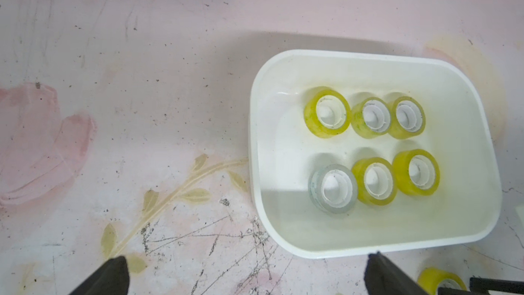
The yellow roll at 327,103 measures 5.2 cm across.
